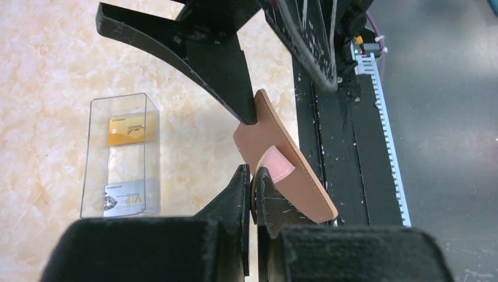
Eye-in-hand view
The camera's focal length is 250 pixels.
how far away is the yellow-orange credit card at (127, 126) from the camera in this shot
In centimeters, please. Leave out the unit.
47.3
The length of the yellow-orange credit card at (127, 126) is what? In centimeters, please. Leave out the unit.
9.0
